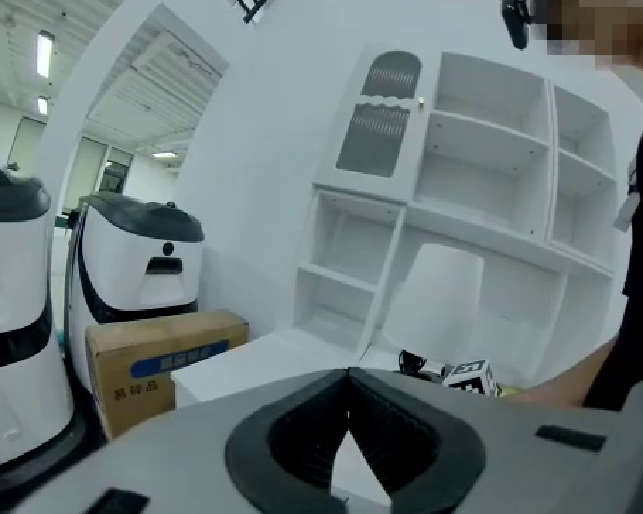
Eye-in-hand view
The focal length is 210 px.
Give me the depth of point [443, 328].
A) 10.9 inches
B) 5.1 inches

A) 10.9 inches

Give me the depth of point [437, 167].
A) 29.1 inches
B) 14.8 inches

A) 29.1 inches

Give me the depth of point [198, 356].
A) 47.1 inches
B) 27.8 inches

B) 27.8 inches

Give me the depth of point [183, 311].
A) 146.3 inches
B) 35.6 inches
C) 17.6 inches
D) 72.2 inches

B) 35.6 inches

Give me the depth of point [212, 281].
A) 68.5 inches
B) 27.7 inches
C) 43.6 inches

C) 43.6 inches

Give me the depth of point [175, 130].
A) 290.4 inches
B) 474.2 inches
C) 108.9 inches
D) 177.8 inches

C) 108.9 inches

